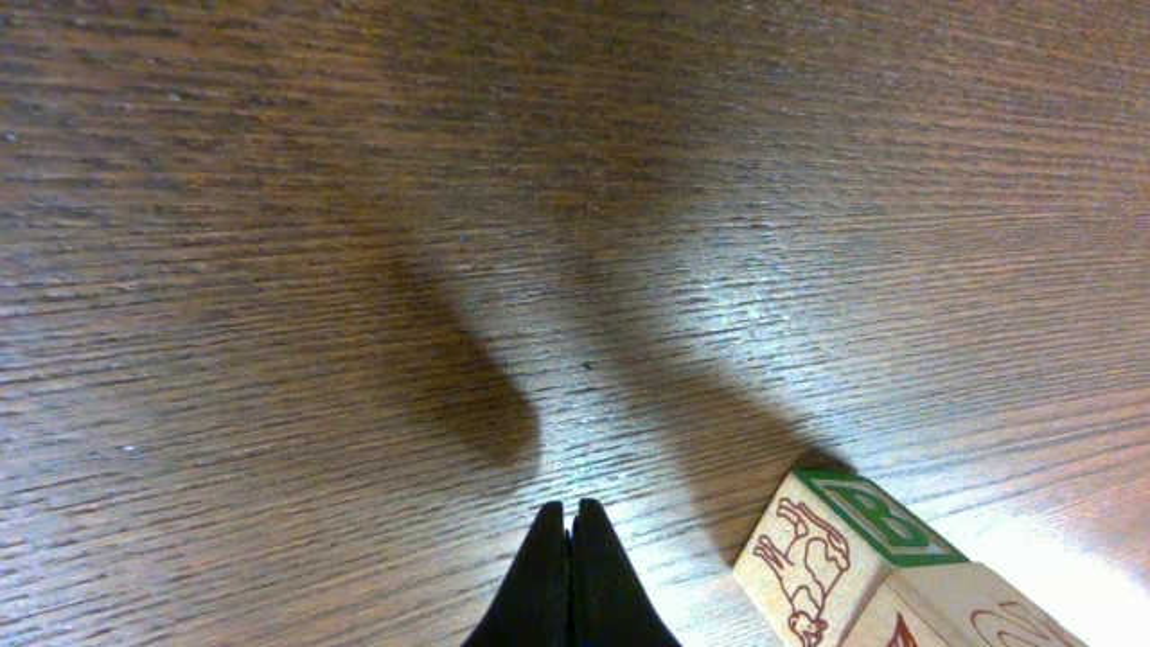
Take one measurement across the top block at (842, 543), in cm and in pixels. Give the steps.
Actual size ≈ 3.9 cm
Edge pixels: (758, 608), (897, 502)
Size in pixels = √((897 - 758)² + (608 - 502)²) = 175 px
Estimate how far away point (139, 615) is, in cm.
8.4
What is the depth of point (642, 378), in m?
0.10
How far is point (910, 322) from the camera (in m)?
0.13
